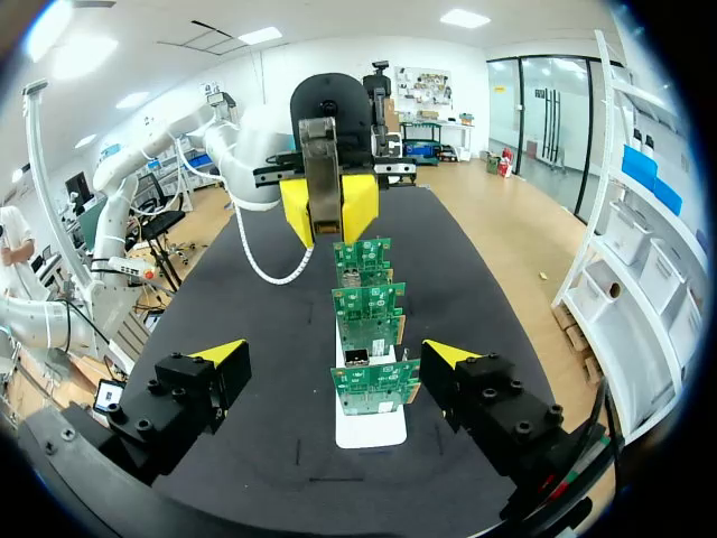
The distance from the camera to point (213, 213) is 9 feet.
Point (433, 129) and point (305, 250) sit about 13 feet from each other.
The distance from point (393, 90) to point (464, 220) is 9 feet.
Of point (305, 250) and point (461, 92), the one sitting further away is point (461, 92).
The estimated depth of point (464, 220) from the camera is 7 feet.
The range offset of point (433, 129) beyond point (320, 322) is 10 feet.
